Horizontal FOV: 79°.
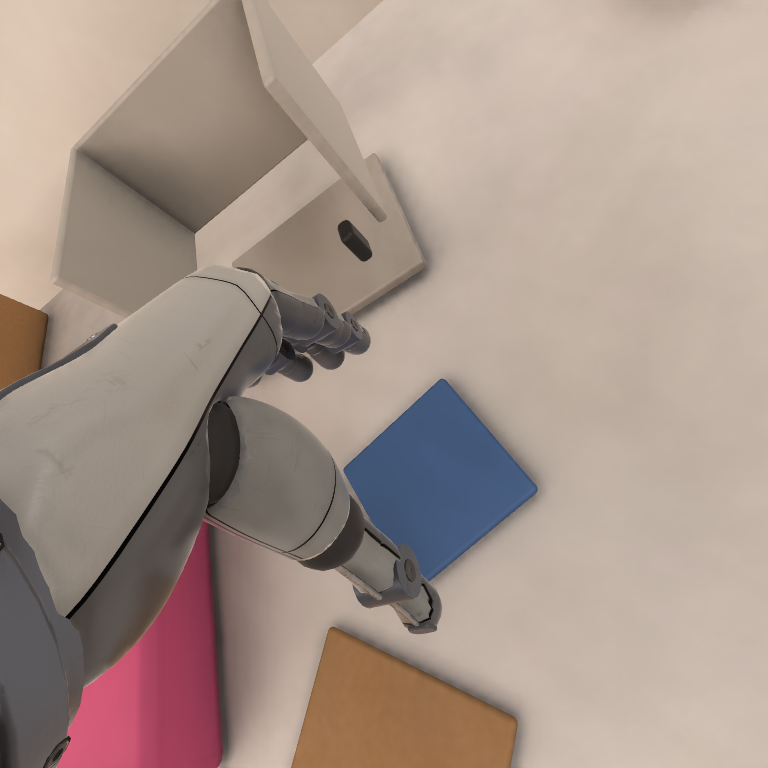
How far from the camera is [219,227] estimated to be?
45.0 cm

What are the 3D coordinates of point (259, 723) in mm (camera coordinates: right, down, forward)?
(-66, 181, 248)

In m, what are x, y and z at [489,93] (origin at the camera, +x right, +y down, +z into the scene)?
(0.073, -0.201, 0.321)

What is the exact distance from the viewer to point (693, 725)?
0.532 feet

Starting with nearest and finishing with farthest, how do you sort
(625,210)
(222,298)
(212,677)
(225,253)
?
(222,298) → (625,210) → (212,677) → (225,253)

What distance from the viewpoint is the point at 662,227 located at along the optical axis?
0.23 meters

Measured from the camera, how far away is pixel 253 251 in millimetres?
383

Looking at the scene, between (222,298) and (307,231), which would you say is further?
(307,231)

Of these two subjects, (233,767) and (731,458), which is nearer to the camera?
(731,458)

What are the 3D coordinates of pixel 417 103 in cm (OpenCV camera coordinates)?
(2.6, -21.6, 35.8)

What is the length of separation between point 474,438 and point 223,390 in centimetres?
15.9

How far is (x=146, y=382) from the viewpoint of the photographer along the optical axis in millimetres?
84

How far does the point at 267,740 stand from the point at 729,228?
0.34 m

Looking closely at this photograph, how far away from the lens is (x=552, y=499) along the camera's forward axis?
0.692 ft

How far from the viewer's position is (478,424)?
237 mm

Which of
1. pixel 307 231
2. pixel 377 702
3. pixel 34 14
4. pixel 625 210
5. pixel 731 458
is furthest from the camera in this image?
pixel 34 14

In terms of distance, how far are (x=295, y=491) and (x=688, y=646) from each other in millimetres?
164

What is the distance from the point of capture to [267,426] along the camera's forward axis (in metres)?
0.10

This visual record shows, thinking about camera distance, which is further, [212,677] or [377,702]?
[212,677]

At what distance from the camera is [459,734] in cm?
19.4

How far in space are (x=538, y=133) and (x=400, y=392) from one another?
182mm

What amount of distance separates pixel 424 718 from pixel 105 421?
0.655ft

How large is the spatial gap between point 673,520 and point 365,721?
163 mm
